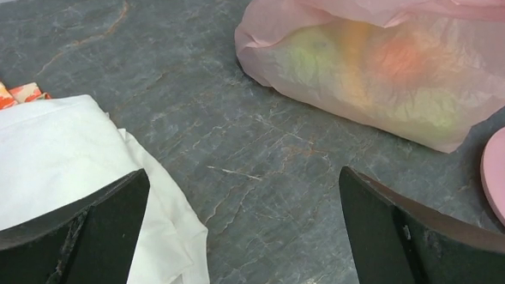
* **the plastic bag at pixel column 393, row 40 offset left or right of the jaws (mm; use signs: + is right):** 190
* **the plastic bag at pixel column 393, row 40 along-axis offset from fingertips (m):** 0.285
